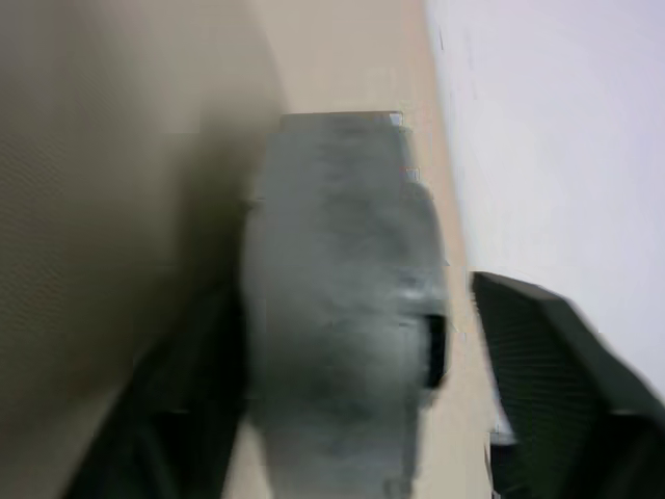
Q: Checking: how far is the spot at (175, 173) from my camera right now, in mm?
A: About 93 mm
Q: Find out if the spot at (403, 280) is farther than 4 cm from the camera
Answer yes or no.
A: Yes
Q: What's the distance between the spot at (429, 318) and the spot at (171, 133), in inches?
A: About 2.8 in
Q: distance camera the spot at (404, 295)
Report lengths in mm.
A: About 69 mm
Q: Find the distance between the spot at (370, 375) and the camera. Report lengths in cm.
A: About 7.0 cm
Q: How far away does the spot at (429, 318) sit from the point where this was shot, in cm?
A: About 6.9 cm
